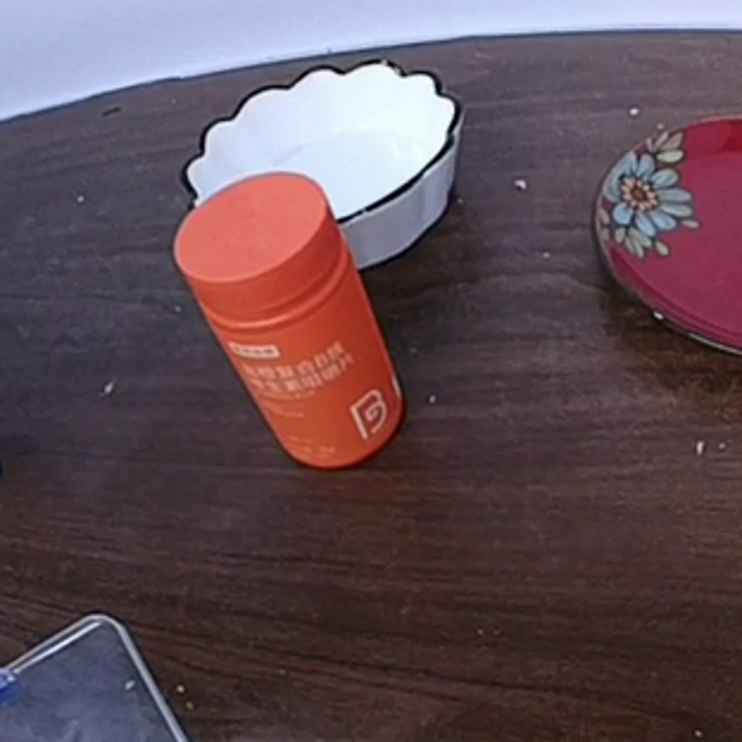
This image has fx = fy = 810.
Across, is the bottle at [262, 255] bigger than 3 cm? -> Yes
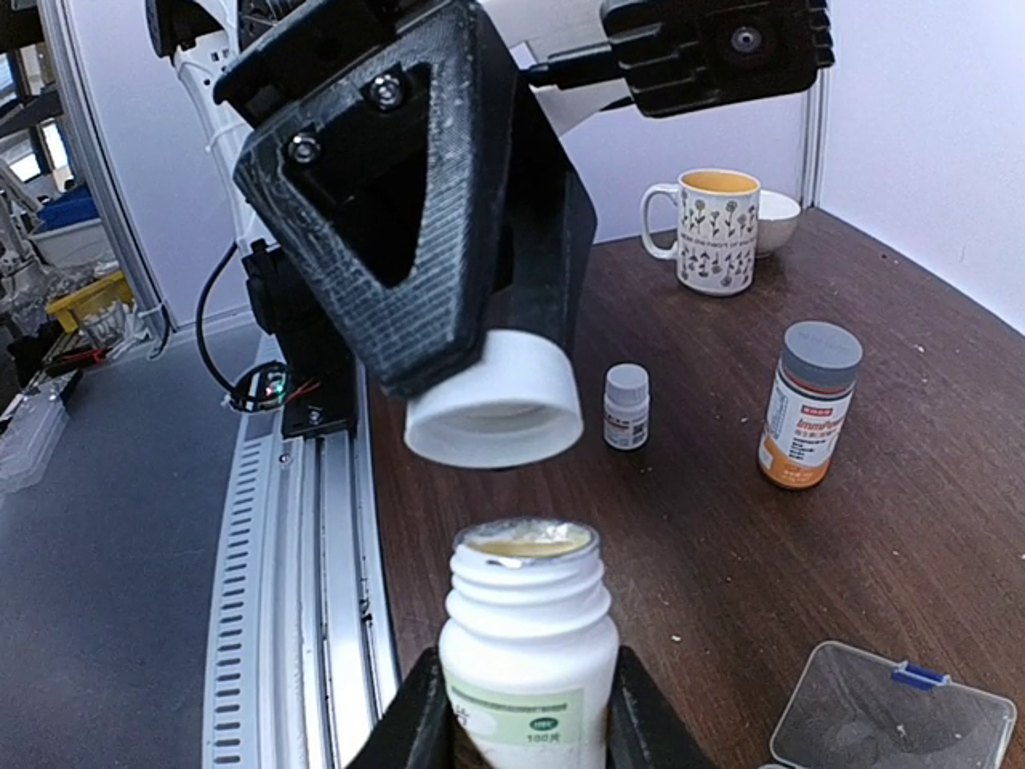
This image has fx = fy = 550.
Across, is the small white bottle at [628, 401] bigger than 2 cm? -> Yes
